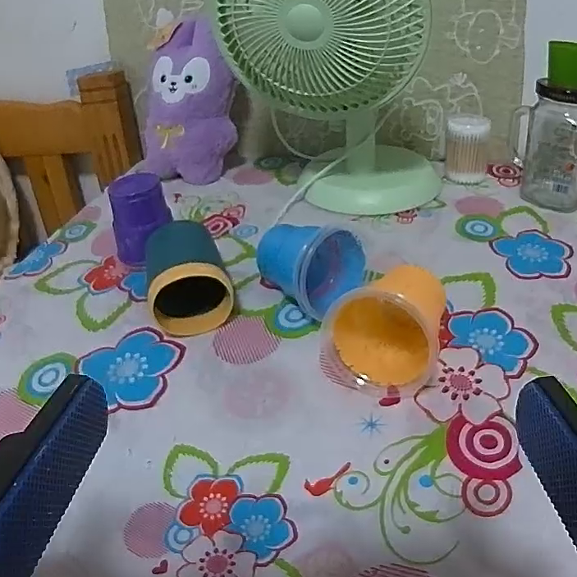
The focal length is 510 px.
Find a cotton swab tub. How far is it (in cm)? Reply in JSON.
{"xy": [467, 148], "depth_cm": 58.9}
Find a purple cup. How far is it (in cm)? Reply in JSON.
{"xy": [139, 216], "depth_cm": 45.8}
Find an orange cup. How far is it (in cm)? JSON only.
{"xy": [386, 325], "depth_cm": 35.9}
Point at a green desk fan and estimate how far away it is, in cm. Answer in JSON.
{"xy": [327, 46], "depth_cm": 43.3}
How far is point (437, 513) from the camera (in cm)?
24.2
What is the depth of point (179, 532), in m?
0.240
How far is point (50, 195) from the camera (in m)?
0.813
